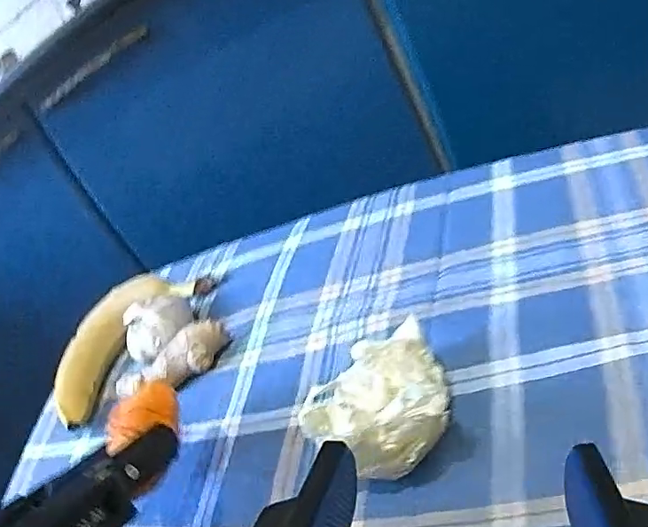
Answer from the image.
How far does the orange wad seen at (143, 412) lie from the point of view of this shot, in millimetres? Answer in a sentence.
The depth of the orange wad seen at (143, 412) is 242 millimetres.
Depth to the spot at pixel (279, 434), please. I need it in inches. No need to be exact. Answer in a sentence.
Measured from the camera, the spot at pixel (279, 434) is 10 inches away.
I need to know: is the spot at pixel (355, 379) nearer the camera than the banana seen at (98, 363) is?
Yes
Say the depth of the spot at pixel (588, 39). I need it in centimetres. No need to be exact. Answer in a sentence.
Looking through the camera, the spot at pixel (588, 39) is about 50 centimetres away.
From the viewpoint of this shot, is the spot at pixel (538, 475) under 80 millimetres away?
No
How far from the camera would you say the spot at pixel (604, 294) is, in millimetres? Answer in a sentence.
The range from the camera to the spot at pixel (604, 294) is 222 millimetres.
